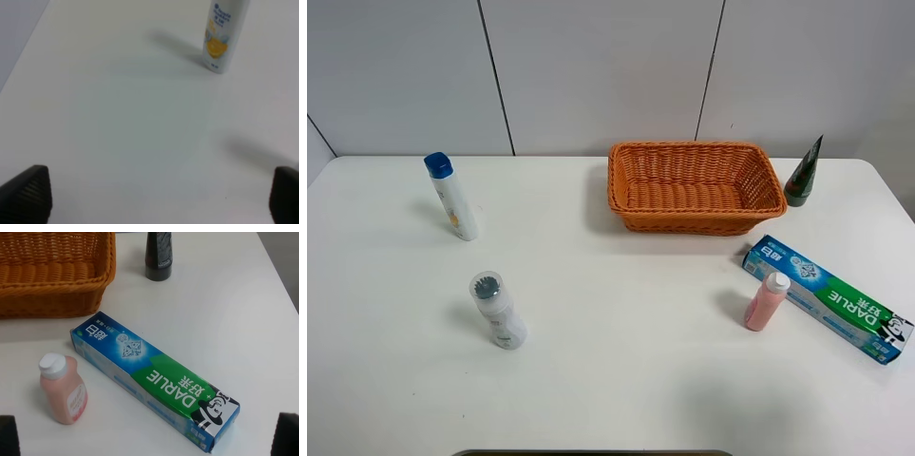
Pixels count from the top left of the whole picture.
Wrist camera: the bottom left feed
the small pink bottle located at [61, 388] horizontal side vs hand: left
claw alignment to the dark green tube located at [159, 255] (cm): right: 3, up: 3
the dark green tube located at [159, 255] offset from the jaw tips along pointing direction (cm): 44
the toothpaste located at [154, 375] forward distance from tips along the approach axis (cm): 25
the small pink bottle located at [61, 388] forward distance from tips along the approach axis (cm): 20
